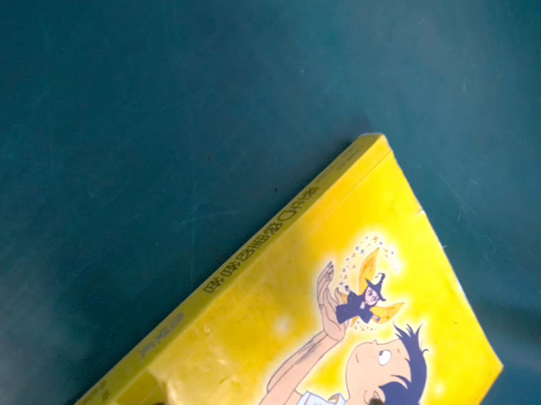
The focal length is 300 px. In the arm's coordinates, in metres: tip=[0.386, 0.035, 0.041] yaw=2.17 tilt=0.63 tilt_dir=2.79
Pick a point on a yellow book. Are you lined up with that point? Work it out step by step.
Yellow book: at (308, 340)
Spot straight below the gripper: (252, 368)
Error right in the image ~ 0.024 m
Error up in the image ~ 0.004 m
Image right, in the arm's axes = (cos(yaw), sin(yaw)) = (cos(2.17), sin(2.17)) = (-0.564, 0.826)
Image up, in the arm's axes = (-sin(yaw), cos(yaw)) = (-0.826, -0.564)
Move = error right * image right + error up * image up = 0.024 * (-0.564, 0.826) + 0.004 * (-0.826, -0.564) = (-0.017, 0.018) m
Target = tip + move = (0.386, 0.035) + (-0.017, 0.018) = (0.369, 0.053) m
Length of the move = sqrt((-0.017)**2 + 0.018**2) = 0.025 m
Lined up (within 0.02 m)? 0.025 >= 0.02, so no
